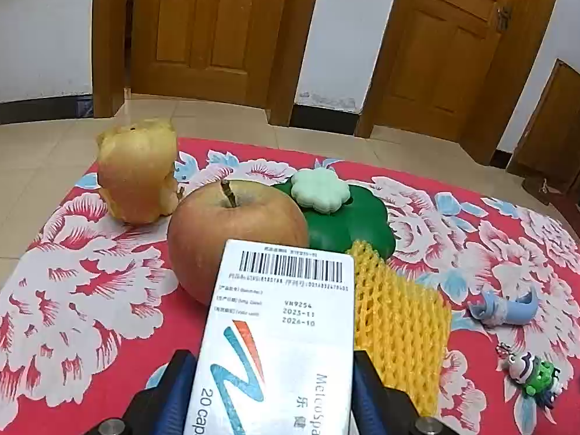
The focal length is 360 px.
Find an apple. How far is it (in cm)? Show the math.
Pixel: (222, 211)
Endpoints: (171, 264), (288, 196)
Span in pixels = √((288 - 171)² + (264 - 196)²) = 135 px
True span ≈ 6.5 cm
Distance from the camera = focal length × true span / span in pixels = 360 × 6.5 / 135 = 17.3 cm
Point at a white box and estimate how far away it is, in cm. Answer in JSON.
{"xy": [268, 418], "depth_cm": 9.8}
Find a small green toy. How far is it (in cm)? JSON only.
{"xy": [533, 374], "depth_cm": 17.1}
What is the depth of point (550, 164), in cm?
194.8
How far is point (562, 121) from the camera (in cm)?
168.2
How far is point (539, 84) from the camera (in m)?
1.539
